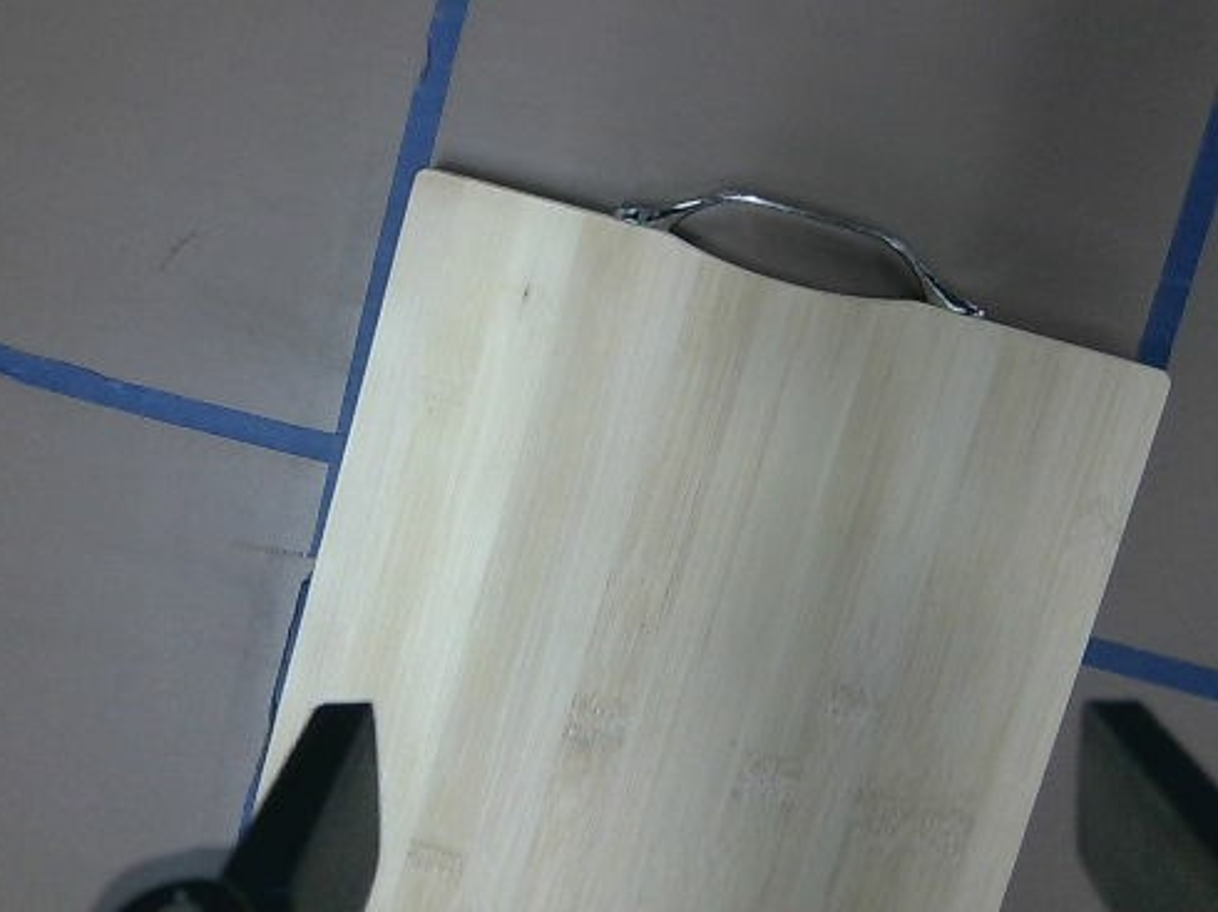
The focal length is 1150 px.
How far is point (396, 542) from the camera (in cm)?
36.6
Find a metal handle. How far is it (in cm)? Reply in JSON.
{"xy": [640, 214], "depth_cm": 36.2}
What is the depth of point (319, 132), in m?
0.37
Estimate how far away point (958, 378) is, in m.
0.35
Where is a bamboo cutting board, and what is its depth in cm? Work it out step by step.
Location: (712, 575)
Edges: (330, 520), (1060, 716)
Span in pixels = √((1060 − 330)² + (716 − 520)²) = 756 px
Physical span ≈ 23.7 cm
Distance = focal length × physical span / span in pixels = 1150 × 23.7 / 756 = 36.1 cm
